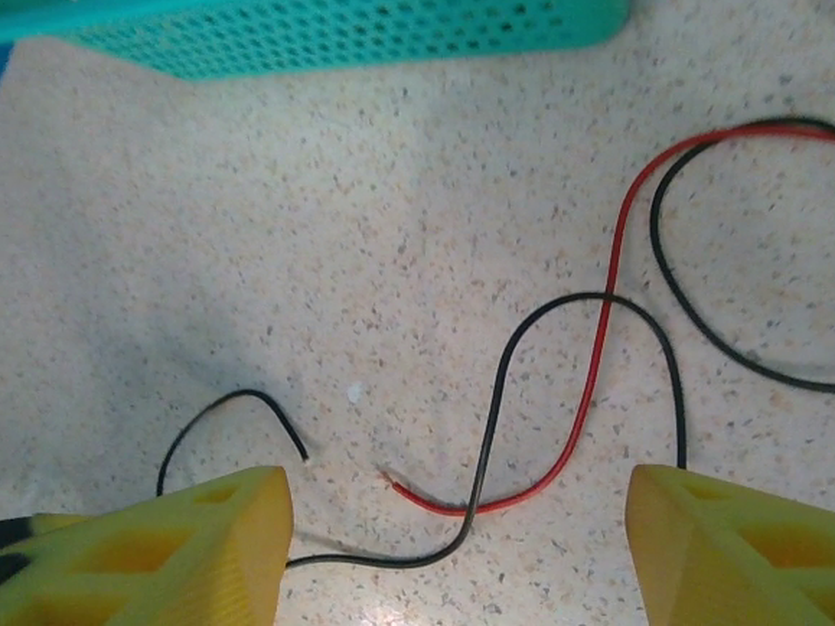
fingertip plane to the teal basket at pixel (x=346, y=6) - 18.2 cm.
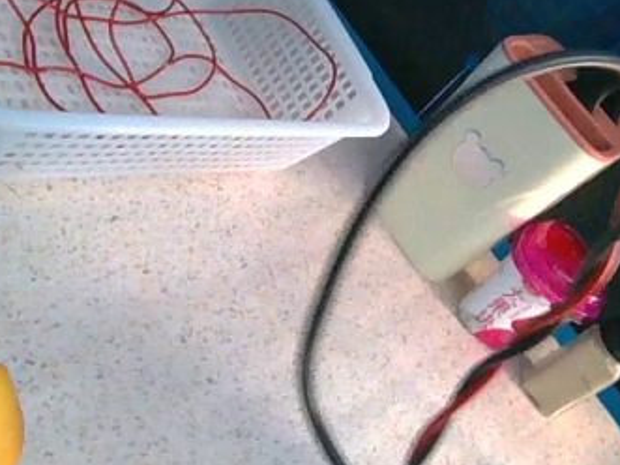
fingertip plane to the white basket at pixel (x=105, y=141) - 32.2 cm.
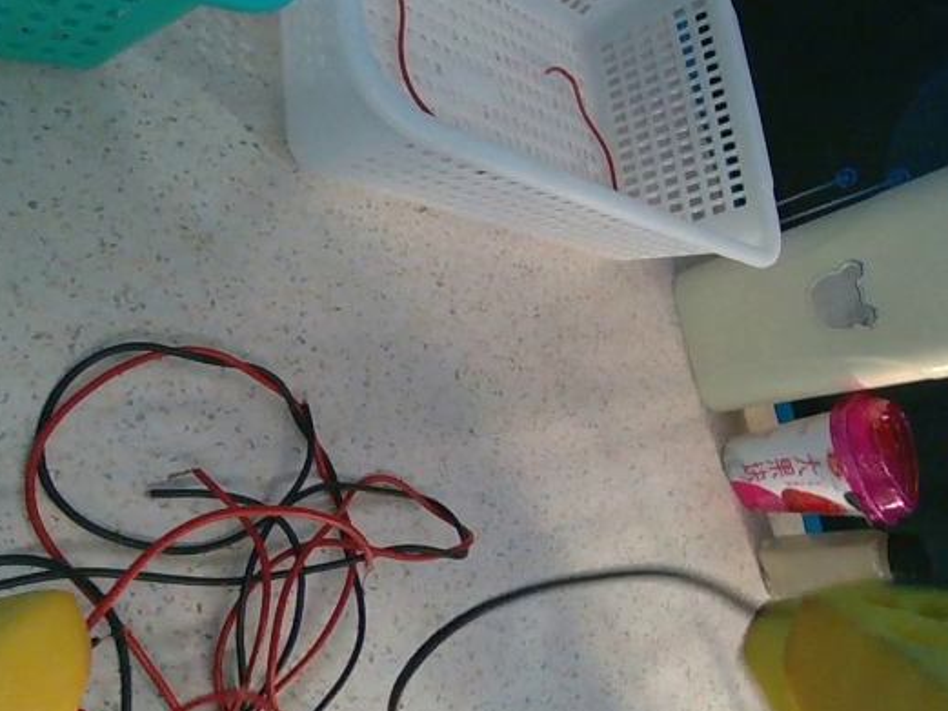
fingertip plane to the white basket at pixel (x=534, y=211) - 31.2 cm.
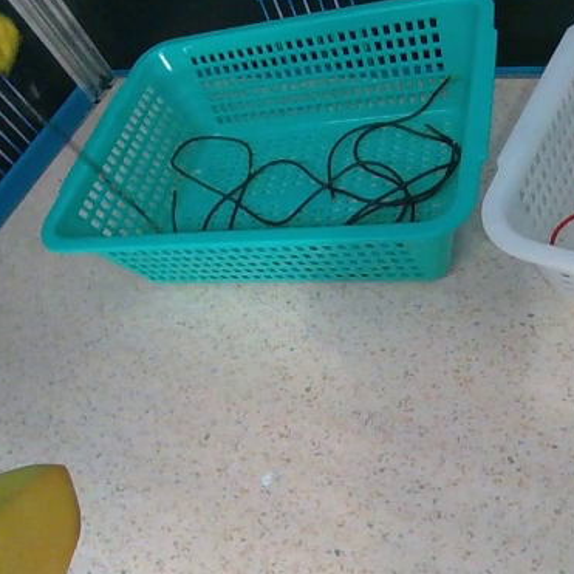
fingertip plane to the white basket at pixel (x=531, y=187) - 30.3 cm.
